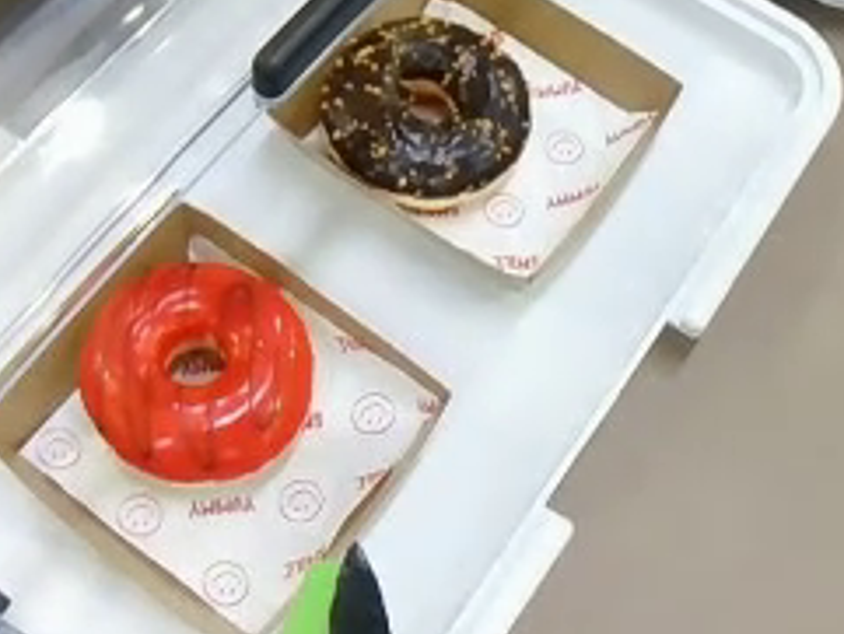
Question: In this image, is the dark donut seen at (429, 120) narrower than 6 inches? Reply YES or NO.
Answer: YES

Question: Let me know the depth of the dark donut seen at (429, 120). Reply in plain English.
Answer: Seen from the camera, the dark donut seen at (429, 120) lies at a depth of 21.6 inches.

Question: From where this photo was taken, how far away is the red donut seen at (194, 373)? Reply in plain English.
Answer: Measured from the camera, the red donut seen at (194, 373) is 19.2 inches away.

